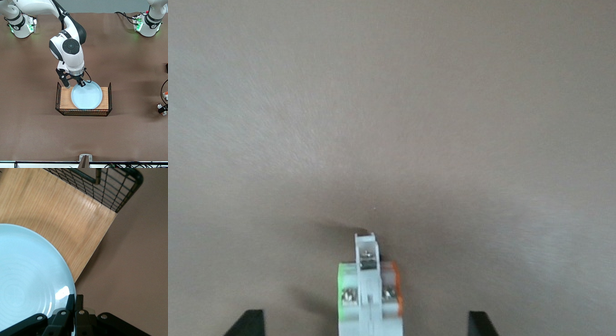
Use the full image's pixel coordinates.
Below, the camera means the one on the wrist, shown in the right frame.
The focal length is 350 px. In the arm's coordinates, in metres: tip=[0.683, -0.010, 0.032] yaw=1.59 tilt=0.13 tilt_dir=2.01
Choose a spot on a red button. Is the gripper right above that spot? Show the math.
Red button: at (368, 329)
Going straight down, the gripper lands at: (365, 331)
Offset right in the image: about 0.000 m
Offset up in the image: about 0.003 m
Image right, in the arm's axes = (cos(yaw), sin(yaw)) = (cos(1.59), sin(1.59)) = (-0.019, 1.000)
Image up, in the arm's axes = (-sin(yaw), cos(yaw)) = (-1.000, -0.019)
Move = offset right * image right + offset up * image up = 0.000 * (-0.019, 1.000) + 0.003 * (-1.000, -0.019) = (-0.003, 0.000) m
Target = tip + move = (0.683, -0.010) + (-0.003, 0.000) = (0.680, -0.010) m
Length of the move = sqrt((-0.003)^2 + 0.000^2) = 0.003 m
Lined up (within 0.02 m)? 0.003 < 0.02, so yes
